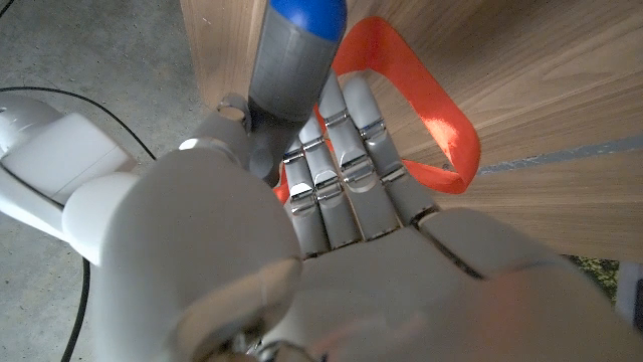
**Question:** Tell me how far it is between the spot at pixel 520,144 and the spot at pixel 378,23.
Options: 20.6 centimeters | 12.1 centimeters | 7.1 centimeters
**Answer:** 20.6 centimeters

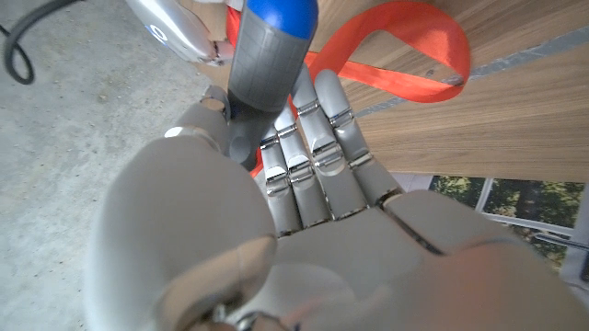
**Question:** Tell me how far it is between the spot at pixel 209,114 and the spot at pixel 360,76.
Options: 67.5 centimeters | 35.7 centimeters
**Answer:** 35.7 centimeters

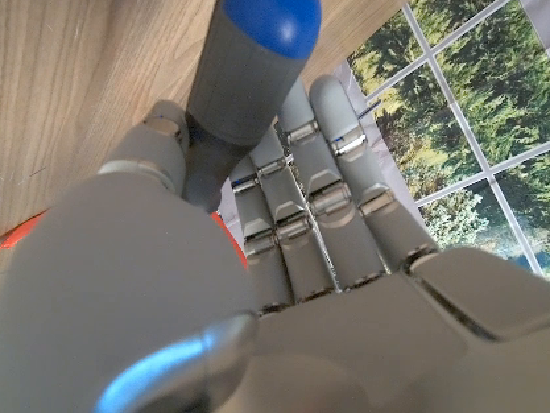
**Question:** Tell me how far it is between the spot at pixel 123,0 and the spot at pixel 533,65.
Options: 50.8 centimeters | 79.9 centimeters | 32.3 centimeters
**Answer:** 50.8 centimeters

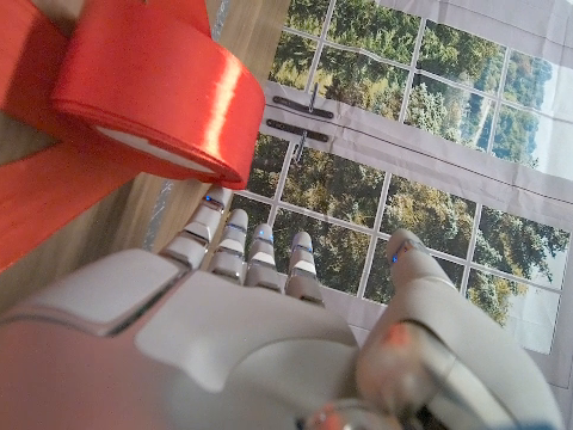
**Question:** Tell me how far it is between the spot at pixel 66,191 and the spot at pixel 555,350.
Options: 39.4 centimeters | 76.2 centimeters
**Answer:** 76.2 centimeters

